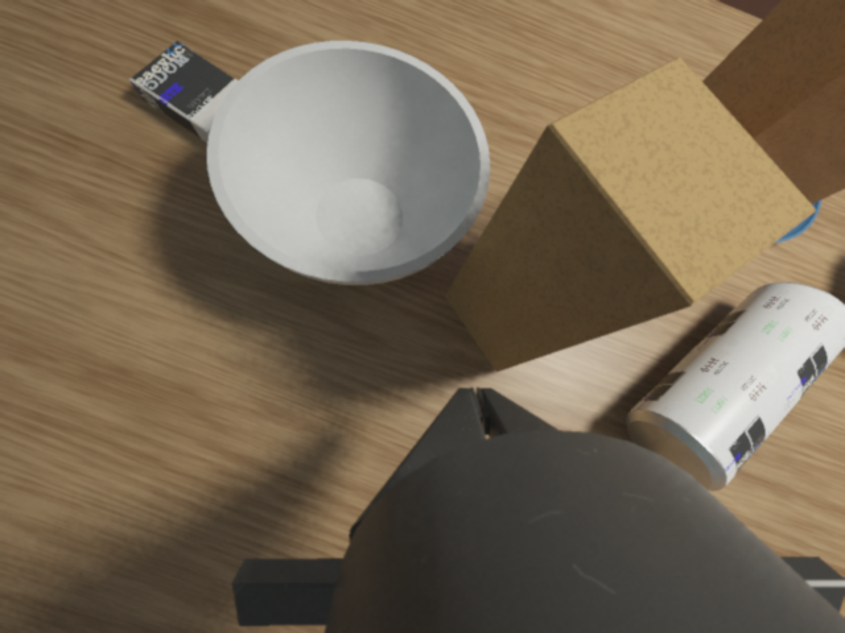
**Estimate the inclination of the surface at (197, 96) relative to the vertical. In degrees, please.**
90

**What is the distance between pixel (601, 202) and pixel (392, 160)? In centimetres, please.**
17.3

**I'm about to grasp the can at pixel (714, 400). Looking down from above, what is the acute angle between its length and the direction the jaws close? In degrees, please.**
38

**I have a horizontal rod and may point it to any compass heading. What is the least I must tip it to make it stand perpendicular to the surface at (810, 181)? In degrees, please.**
0

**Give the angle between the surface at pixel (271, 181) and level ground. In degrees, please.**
58

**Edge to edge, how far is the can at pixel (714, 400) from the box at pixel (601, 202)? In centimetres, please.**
5.8

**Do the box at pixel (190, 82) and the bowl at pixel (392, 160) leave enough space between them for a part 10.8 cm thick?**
Nope.

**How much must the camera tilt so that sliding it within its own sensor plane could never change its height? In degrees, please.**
16

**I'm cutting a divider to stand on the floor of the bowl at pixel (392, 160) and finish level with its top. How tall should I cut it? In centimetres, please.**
6.3

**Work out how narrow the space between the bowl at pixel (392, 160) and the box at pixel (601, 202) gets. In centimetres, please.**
0.8

